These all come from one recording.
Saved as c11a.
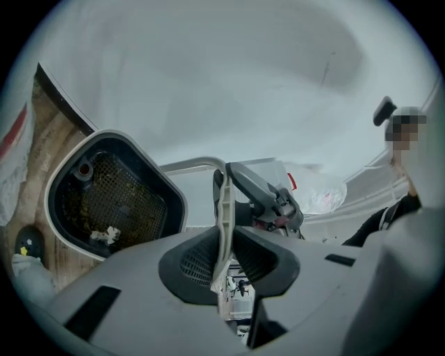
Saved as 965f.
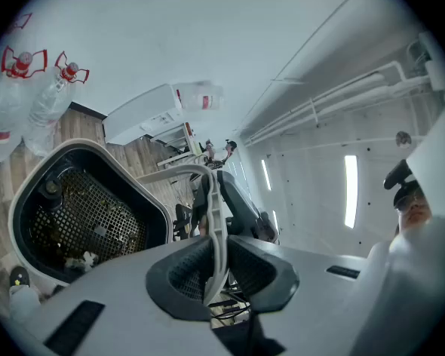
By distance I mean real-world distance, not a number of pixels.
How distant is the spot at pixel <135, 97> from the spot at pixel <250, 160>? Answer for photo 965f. A straight line from the spot at pixel <250, 160> to the spot at pixel <135, 97> would be 4.113 m long.
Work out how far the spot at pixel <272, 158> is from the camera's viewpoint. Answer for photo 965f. The spot at pixel <272, 158> sits 3.675 m from the camera.
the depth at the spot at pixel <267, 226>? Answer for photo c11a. The camera sees the spot at pixel <267, 226> at a depth of 0.155 m.
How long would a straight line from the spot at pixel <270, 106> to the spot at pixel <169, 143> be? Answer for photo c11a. A string stretched from the spot at pixel <270, 106> to the spot at pixel <169, 143> would measure 0.349 m.
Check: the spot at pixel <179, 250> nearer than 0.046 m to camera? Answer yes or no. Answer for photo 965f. No
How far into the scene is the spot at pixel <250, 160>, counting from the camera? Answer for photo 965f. Relative to the camera, the spot at pixel <250, 160> sits at a depth of 4.425 m.
